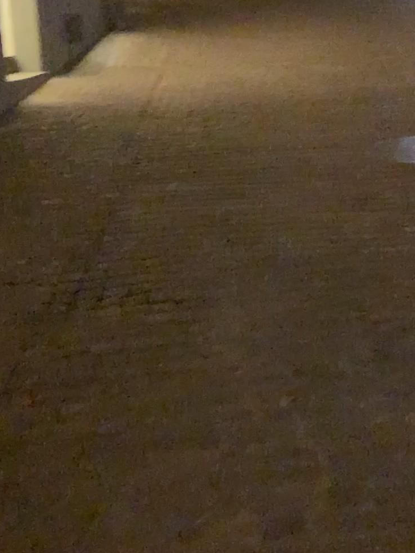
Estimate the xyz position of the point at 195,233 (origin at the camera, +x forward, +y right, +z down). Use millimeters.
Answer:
(4210, -53, -202)

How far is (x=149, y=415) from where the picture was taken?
8.73 ft

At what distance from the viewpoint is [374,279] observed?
3.57 meters

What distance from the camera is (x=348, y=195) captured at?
15.4ft

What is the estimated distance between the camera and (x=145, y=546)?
2.07m

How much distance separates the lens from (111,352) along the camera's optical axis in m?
3.08

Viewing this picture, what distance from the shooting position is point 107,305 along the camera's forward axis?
3.46 metres

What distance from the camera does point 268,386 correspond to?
2790mm

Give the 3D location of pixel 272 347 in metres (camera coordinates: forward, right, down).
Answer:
(3.04, 0.22, 0.24)

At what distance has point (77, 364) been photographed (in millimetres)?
3006

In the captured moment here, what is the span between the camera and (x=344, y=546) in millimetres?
2041

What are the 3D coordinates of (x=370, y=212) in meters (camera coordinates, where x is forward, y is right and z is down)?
(4.40, 0.80, -0.32)
